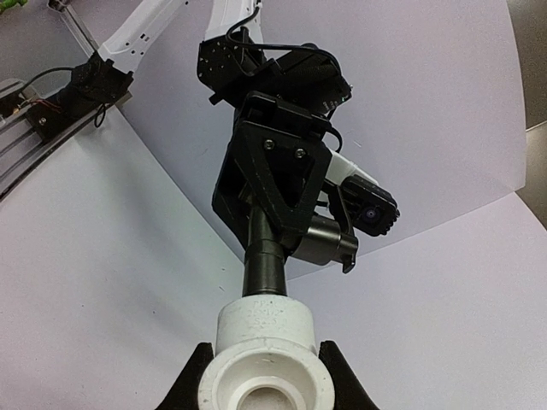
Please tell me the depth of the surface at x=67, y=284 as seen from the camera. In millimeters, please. 361 millimeters
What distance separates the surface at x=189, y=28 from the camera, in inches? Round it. 21 inches
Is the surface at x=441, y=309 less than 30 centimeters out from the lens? no
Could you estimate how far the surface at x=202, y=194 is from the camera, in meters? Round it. 0.77 meters
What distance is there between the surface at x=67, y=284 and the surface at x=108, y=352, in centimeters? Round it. 12 centimeters
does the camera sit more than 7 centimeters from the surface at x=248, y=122 yes
